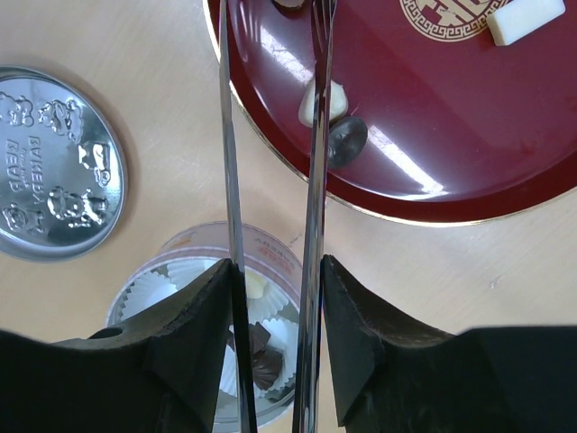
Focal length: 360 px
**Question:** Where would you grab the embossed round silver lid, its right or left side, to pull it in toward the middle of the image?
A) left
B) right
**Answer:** B

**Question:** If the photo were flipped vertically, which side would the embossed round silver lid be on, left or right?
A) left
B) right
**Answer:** A

